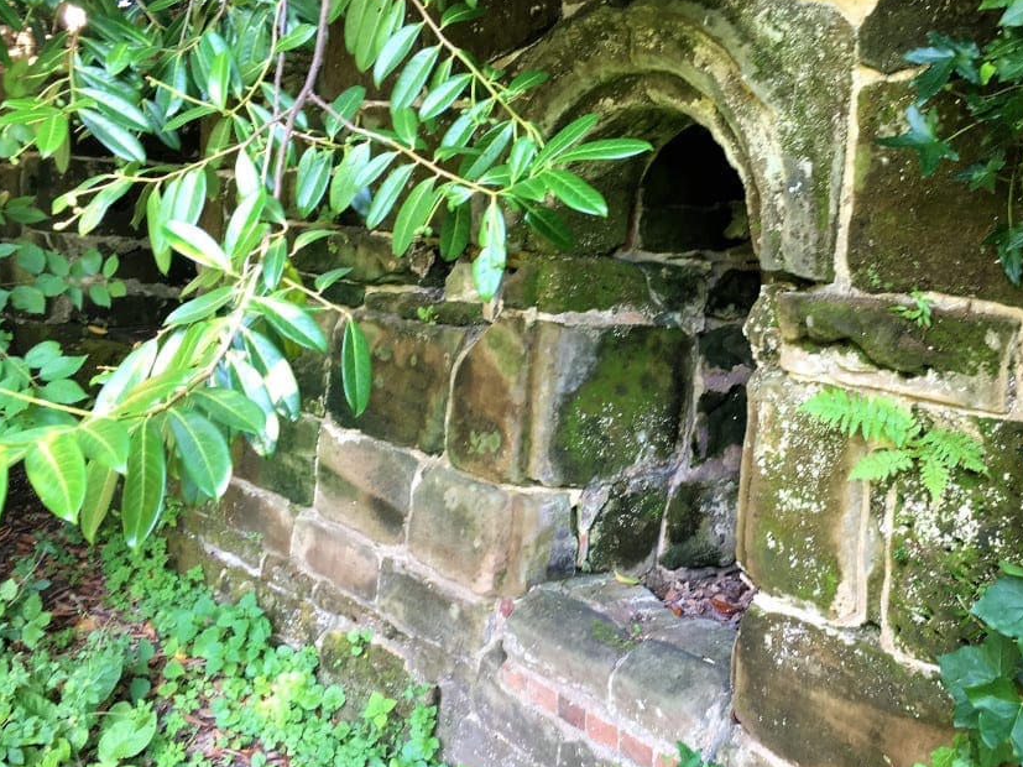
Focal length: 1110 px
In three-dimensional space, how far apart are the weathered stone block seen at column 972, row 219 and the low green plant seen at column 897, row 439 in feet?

1.0ft.

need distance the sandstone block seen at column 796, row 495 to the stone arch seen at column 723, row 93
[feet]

2.0ft.

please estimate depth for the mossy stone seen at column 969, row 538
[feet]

4.8ft.

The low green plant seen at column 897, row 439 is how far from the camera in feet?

4.9ft.

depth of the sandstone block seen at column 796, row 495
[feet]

5.4ft.

